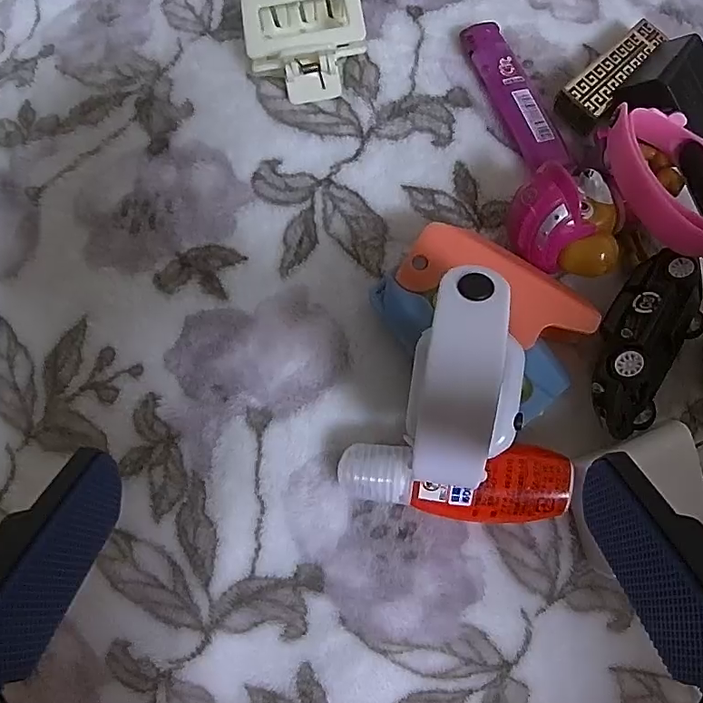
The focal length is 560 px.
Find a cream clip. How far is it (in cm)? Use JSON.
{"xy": [307, 31], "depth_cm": 22.1}
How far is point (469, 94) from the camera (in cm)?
23.1
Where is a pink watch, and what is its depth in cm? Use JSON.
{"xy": [678, 176], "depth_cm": 19.1}
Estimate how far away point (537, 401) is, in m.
0.174
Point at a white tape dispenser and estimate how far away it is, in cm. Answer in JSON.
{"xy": [461, 366], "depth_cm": 13.2}
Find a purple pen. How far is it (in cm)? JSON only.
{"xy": [511, 94], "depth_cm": 21.9}
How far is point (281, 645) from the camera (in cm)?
16.5
